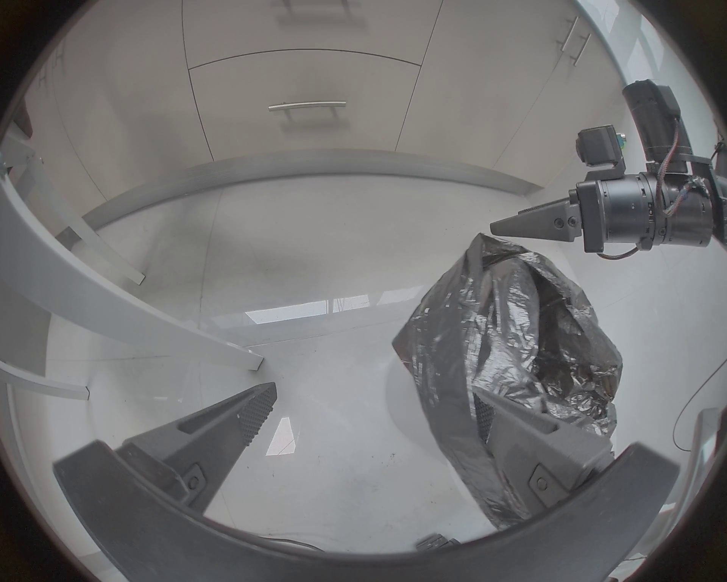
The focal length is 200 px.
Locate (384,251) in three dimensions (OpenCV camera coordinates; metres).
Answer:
(0.049, -0.092, 0.438)

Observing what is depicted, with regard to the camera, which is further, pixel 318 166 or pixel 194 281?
pixel 318 166

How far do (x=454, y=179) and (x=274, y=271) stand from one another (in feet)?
2.28

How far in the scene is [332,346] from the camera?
33.2 cm

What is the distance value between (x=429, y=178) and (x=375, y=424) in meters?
0.73

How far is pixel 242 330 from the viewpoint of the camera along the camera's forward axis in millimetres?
315

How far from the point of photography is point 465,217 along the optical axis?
55.3 cm

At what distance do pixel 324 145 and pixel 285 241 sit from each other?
0.25 metres

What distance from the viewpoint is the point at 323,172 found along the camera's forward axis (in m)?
0.52

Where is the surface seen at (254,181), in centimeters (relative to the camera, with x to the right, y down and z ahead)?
(-31.4, -31.8, 47.6)

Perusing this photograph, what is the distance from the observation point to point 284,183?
0.48 m

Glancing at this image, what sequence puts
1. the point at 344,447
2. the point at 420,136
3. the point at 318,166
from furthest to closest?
the point at 318,166
the point at 420,136
the point at 344,447

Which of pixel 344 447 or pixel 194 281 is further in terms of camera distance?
pixel 194 281

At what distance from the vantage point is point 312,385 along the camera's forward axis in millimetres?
298

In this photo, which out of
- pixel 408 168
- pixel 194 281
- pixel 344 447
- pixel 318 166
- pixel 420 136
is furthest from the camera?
pixel 408 168

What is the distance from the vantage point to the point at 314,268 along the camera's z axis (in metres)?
0.39

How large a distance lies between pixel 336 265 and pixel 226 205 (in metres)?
0.35

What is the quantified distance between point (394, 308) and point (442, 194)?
1.494ft

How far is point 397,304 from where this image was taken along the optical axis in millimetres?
387

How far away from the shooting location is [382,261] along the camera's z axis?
424 millimetres

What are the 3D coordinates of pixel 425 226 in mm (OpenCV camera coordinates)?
(167, -175, 497)

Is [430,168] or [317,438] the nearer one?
[317,438]

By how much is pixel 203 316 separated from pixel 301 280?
0.21 meters
